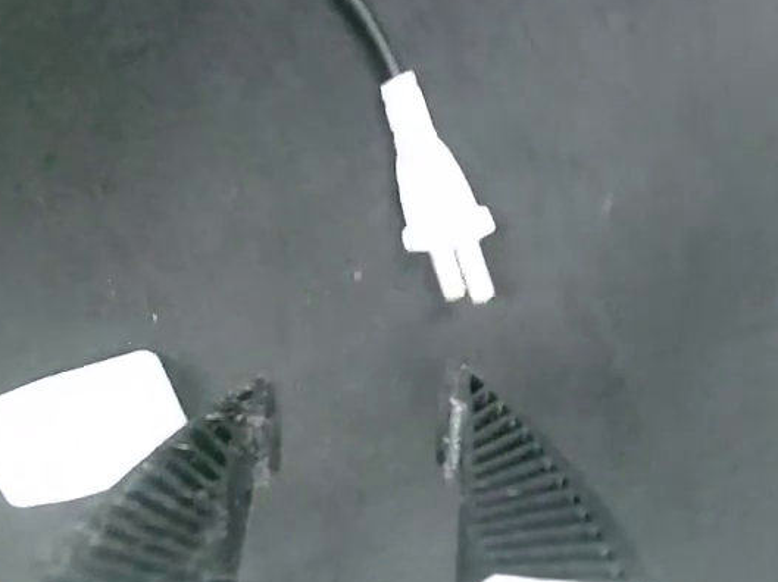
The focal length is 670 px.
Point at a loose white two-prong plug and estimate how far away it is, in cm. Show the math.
Position in the image: (439, 210)
Endpoints: (386, 119), (486, 301)
Size in pixels = √((486 - 386)² + (301 - 119)²) = 208 px
True size ≈ 5.5 cm
Depth = focal length · true size / size in pixels = 670 · 5.5 / 208 = 17.7 cm
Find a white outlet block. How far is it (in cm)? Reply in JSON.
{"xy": [71, 426], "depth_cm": 18.8}
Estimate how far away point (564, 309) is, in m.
0.18
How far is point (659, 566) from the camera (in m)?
0.23
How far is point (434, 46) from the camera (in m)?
0.16
